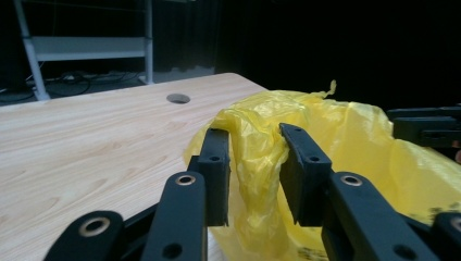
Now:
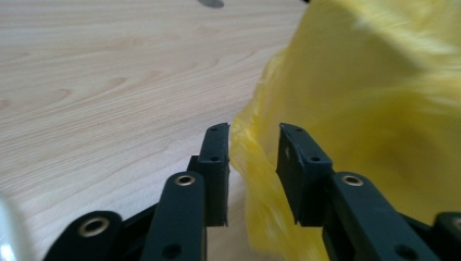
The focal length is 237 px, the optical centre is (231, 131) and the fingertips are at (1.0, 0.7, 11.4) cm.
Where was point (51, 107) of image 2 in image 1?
[42, 215]
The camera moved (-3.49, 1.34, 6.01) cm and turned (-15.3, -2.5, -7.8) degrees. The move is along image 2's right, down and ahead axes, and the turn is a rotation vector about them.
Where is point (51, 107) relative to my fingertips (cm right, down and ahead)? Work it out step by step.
Same point in image 1: (42, 215)
Lens distortion: small, but the point shifts too little to triangulate reliably
Depth by eye ≈ 19.5 cm
Right of the camera = (x - centre x) * depth / focal length = (51 - 231) * 19.5 / 237 = -14.8 cm
Down from the camera = (y - centre y) * depth / focal length = (107 - 131) * 19.5 / 237 = -2.0 cm
Offset = (right, down, depth) - fingertips = (-14.8, -2.0, 19.5) - (1.0, 0.7, 11.4) = (-15.8, -2.7, 8.1) cm
Between the fingers? no
